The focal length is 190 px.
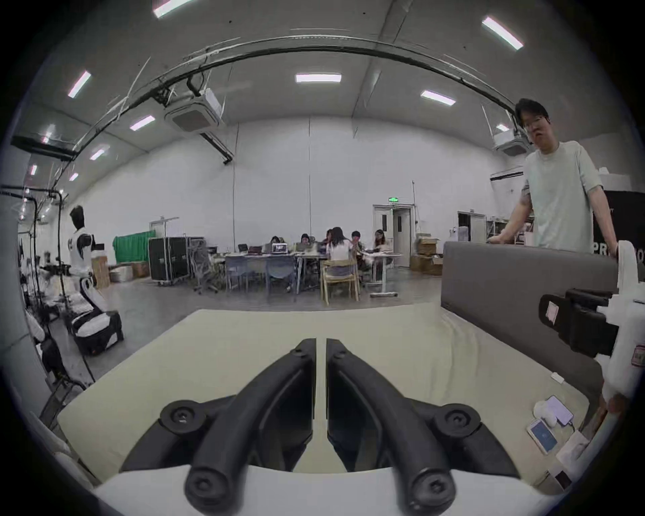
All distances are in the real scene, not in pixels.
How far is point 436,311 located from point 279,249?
10.974 feet

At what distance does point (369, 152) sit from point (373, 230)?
277.8 centimetres

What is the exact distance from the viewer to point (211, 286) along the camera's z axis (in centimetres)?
372.3

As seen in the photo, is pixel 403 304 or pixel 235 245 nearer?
pixel 403 304

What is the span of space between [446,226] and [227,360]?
776.4 centimetres

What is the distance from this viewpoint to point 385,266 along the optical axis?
3.19 meters

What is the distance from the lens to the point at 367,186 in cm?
595.5

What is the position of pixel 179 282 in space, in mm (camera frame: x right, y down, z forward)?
(-4153, 680, 4508)

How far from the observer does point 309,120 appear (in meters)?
5.61

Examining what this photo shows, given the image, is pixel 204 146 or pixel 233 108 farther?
pixel 204 146

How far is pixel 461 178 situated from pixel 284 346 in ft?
28.79

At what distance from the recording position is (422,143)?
5873mm

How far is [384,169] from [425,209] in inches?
81.37

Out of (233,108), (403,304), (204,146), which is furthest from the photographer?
(204,146)

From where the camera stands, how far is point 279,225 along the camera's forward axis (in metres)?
5.91

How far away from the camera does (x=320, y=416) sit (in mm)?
465

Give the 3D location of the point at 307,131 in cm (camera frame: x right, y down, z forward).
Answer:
(-51.6, -442.6, 565.2)

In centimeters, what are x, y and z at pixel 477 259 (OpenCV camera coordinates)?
(95.7, 0.4, 93.0)

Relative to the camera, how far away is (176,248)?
4.28m

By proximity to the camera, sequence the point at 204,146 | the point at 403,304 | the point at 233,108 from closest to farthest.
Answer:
the point at 403,304 → the point at 233,108 → the point at 204,146

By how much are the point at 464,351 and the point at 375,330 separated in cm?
53.5

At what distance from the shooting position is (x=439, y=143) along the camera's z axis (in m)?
5.90
